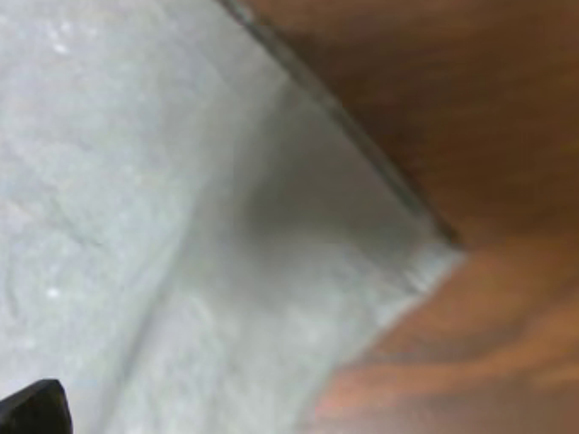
From the surface at column 240, row 206 to the surface at column 257, row 261 it is 22 mm.
In this image, the depth of the surface at column 257, row 261 is roughly 213 mm.
The surface at column 252, row 422 has a depth from the camera of 207 mm.
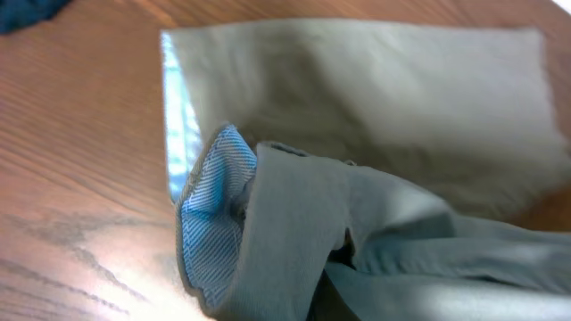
From the surface at column 138, row 34 to the surface at column 177, row 134 it is 105 mm.
In this image, the depth of the surface at column 177, row 134 is roughly 286 mm.
The surface at column 450, row 37 has a depth from the camera of 405 mm.
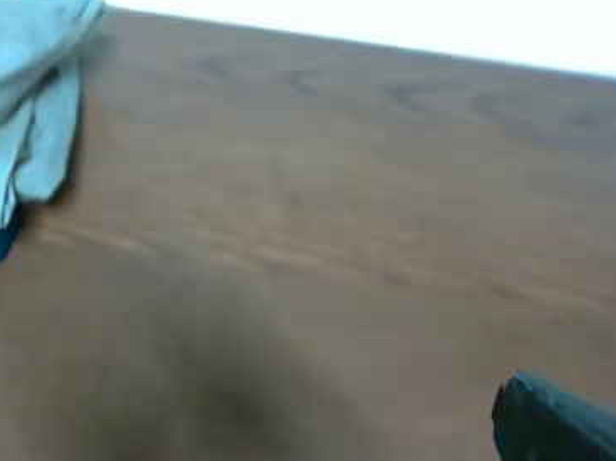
From the surface at column 522, row 208 to the surface at column 319, row 66 it is 250 mm.
In this image, the depth of the surface at column 428, row 279 is roughly 414 mm.
The surface at column 319, row 66 has a depth from the camera of 584 mm.
